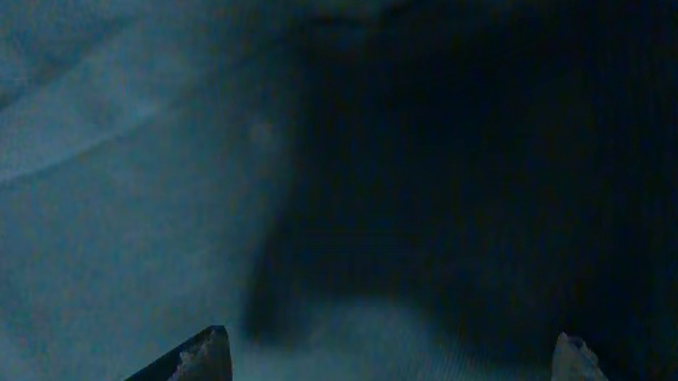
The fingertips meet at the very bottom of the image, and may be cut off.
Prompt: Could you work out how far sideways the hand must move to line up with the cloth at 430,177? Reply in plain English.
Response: For the cloth at 430,177: 0.008 metres to the right.

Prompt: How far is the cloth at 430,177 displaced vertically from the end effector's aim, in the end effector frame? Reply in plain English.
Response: Nudge it 0.033 metres up.

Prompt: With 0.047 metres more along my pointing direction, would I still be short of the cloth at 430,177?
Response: no

